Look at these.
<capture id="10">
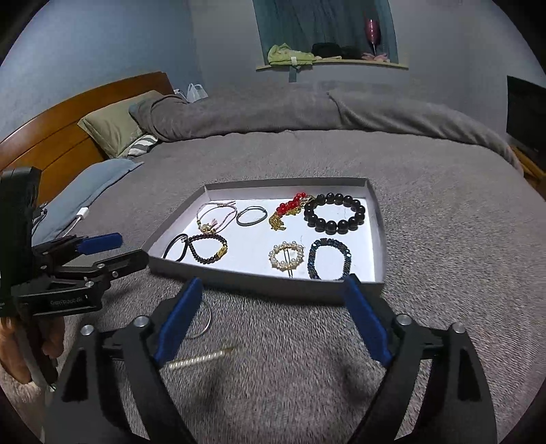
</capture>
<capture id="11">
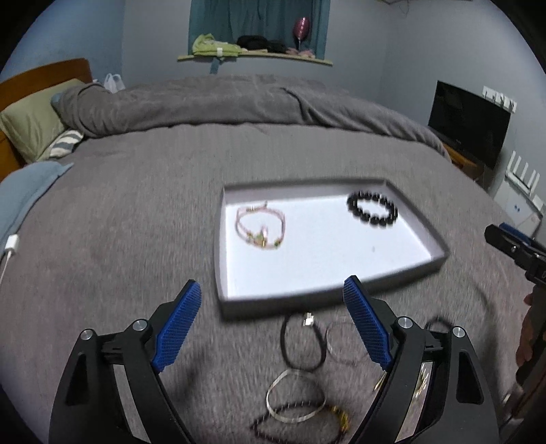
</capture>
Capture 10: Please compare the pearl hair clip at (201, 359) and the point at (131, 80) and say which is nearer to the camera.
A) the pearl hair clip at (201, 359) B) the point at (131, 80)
A)
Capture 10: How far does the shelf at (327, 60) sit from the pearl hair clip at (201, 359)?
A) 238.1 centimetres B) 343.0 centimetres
A)
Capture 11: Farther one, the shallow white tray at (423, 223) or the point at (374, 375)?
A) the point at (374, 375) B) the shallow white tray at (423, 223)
B)
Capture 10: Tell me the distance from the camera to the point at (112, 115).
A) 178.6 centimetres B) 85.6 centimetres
B)
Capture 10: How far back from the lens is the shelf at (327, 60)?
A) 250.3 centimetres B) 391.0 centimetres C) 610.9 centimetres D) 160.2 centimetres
D)
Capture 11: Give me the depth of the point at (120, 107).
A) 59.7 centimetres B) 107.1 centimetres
A)
